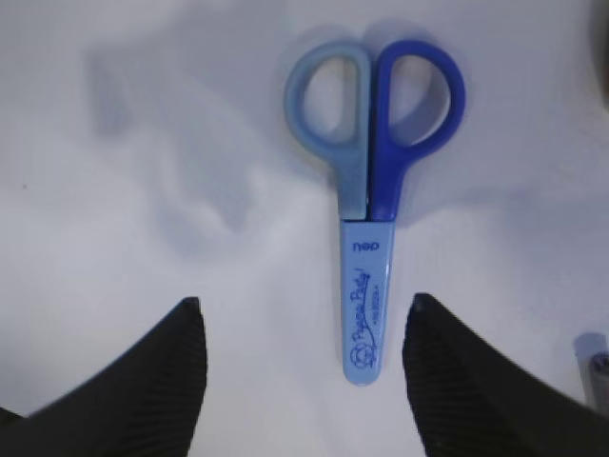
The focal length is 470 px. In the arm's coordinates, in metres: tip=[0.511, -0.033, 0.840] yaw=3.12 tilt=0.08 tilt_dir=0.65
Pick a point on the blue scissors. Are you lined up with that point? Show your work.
Blue scissors: at (369, 224)
Spot straight below the gripper: (307, 225)
Error right in the image ≈ 0.021 m
Error up in the image ≈ 0.005 m
Image right, in the arm's axes = (cos(yaw), sin(yaw)) = (cos(3.12), sin(3.12)) = (-1.000, 0.022)
Image up, in the arm's axes = (-sin(yaw), cos(yaw)) = (-0.022, -1.000)
Move = error right × image right + error up × image up = 0.021 × (-1.000, 0.022) + 0.005 × (-0.022, -1.000) = (-0.021, -0.005) m
Goal = tip + move = (0.511, -0.033) + (-0.021, -0.005) = (0.490, -0.038) m
Distance to move = √((-0.021)² + (-0.005)²) = 0.022 m
Lined up (within 0.02 m)? 0.022 ≥ 0.02, so no
